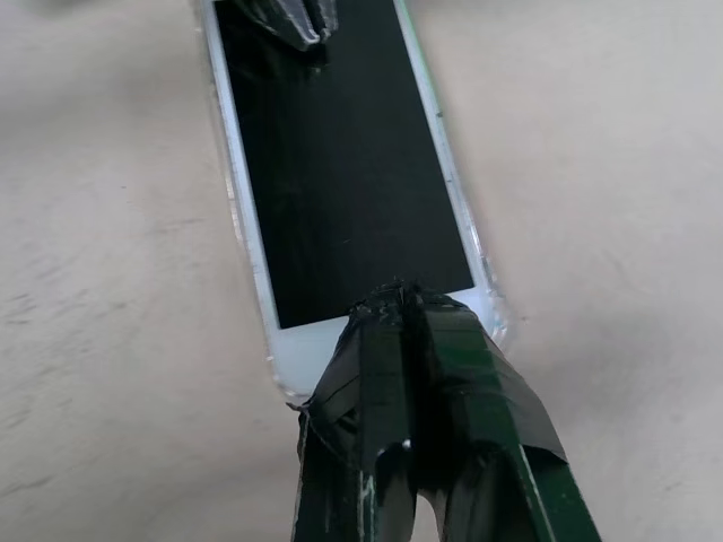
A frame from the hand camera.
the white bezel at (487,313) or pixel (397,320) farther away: the white bezel at (487,313)
